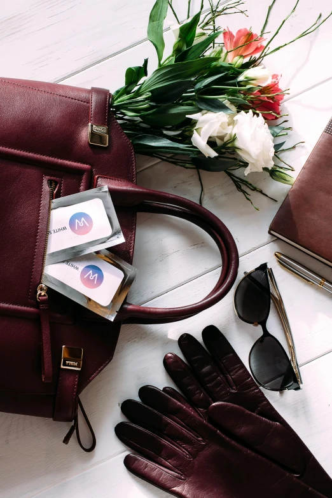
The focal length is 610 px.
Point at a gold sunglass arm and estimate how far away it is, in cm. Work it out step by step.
Position in the image: (283, 322)
Opposite edges: (268, 268), (300, 383)
Size in pixels = √((300 - 268)² + (383 - 268)²) = 119 px
True size ≈ 13.2 cm
Distance = focal length · true size / size in pixels = 610 · 13.2 / 119 = 67.7 cm
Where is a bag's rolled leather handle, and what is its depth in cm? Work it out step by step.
Position in the image: (186, 213)
Opposite edges: (148, 189), (203, 310)
Size in pixels = √((203 - 148)² + (310 - 189)²) = 133 px
True size ≈ 13.6 cm
Distance = focal length · true size / size in pixels = 610 · 13.6 / 133 = 62.4 cm
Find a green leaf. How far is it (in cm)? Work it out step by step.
Position in the image: (175, 73)
Opposite edges: (137, 90), (217, 58)
Size in pixels = √((217 - 137)² + (90 - 58)²) = 86 px
True size ≈ 8.3 cm
Distance = focal length · true size / size in pixels = 610 · 8.3 / 86 = 58.9 cm
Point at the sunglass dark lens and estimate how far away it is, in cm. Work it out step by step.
Position in the image: (271, 364)
Opposite edges: (259, 339), (282, 390)
Size in pixels = √((282 - 259)² + (390 - 339)²) = 56 px
True size ≈ 6.1 cm
Distance = focal length · true size / size in pixels = 610 · 6.1 / 56 = 66.4 cm
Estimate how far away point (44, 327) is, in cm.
58.3
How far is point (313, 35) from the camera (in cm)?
67.9
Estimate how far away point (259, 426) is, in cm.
64.7
